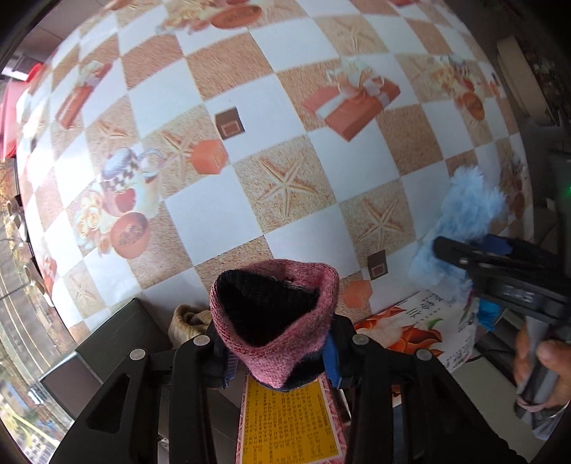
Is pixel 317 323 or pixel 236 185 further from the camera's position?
pixel 236 185

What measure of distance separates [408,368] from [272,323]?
0.062 m

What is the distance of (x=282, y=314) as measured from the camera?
0.311 ft

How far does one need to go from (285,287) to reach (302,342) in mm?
28

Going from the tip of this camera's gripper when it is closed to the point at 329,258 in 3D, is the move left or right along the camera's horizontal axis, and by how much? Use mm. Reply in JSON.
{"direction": "right", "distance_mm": 41}

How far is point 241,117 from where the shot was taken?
0.148 m

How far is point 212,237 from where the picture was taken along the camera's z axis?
0.558 ft

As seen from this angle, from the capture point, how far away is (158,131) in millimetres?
146

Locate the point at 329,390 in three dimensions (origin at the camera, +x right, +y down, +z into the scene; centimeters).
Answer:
(3.9, 11.6, 14.3)

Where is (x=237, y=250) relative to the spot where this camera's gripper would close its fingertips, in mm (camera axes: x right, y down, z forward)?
(-34, -29, 43)

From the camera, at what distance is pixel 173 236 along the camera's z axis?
169mm

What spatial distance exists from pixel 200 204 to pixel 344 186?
115mm

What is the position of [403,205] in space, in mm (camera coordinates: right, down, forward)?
(108, -34, 169)

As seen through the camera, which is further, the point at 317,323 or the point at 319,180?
the point at 319,180

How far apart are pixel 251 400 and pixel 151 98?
27.8 centimetres

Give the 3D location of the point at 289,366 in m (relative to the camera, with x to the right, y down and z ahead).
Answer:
(0.003, 0.046, 0.073)

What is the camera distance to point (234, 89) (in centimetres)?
14.2

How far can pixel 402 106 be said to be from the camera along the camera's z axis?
0.484ft

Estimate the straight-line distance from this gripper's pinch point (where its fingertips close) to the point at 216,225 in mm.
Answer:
80

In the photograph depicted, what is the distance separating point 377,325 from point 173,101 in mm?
271

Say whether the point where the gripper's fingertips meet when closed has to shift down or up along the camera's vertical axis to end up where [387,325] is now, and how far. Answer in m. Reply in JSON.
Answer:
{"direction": "down", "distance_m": 0.041}

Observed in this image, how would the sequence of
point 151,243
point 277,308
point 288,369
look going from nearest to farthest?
point 288,369
point 277,308
point 151,243

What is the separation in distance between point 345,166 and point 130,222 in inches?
7.49

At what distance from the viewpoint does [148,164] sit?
152mm

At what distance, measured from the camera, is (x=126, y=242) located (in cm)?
16.7

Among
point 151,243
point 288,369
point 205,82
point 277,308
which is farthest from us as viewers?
point 151,243

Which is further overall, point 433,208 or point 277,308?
point 433,208
